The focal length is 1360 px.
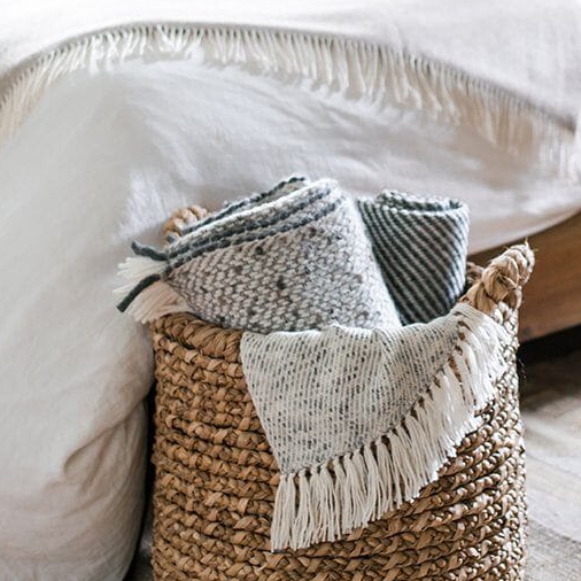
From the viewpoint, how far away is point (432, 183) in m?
1.72

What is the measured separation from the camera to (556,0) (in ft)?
6.13

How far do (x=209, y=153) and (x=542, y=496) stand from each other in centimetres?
65

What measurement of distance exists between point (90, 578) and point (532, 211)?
29.3 inches

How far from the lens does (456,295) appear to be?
1483mm

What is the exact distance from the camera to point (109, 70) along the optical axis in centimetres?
153

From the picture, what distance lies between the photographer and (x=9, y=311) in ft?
4.86

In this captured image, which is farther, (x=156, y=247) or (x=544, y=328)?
(x=544, y=328)

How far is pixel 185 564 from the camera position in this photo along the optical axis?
1414 mm

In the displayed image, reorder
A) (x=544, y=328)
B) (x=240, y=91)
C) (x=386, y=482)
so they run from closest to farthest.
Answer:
(x=386, y=482)
(x=240, y=91)
(x=544, y=328)

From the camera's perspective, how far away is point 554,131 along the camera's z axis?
1.80 m

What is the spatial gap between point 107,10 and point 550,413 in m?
0.89

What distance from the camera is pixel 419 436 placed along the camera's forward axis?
128cm

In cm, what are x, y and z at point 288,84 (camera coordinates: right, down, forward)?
(0, -24, 161)

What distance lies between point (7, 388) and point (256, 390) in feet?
0.99

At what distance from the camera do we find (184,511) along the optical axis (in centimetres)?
141

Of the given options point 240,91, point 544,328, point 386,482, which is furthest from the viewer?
point 544,328

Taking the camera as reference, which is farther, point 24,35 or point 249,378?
point 24,35

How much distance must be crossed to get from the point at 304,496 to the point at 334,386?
0.35 ft

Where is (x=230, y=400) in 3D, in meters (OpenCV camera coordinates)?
(-0.06, 0.11, 1.33)

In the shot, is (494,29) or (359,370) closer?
(359,370)

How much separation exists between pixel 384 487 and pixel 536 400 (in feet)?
2.85

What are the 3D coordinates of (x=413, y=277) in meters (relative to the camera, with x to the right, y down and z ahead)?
(0.13, -0.01, 1.47)
